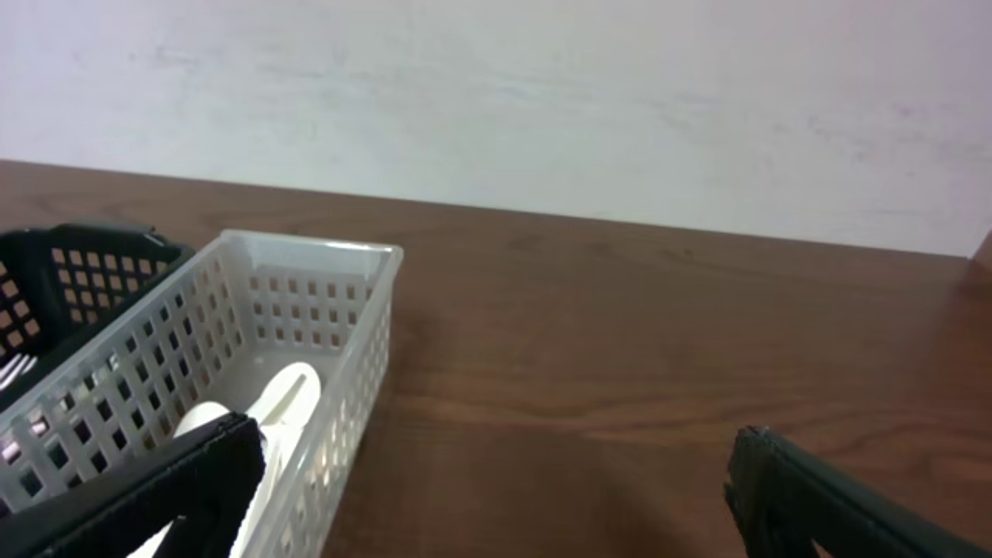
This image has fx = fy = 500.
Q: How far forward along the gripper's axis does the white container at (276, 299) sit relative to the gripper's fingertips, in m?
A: 0.236 m
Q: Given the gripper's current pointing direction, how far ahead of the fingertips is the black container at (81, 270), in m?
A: 0.226 m
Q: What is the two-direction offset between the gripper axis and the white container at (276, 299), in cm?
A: left: 15.0 cm, down: 8.7 cm
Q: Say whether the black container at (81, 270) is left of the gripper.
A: yes
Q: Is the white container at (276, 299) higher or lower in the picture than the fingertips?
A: higher
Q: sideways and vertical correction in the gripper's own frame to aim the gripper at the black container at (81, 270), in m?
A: left: 0.272 m, down: 0.061 m
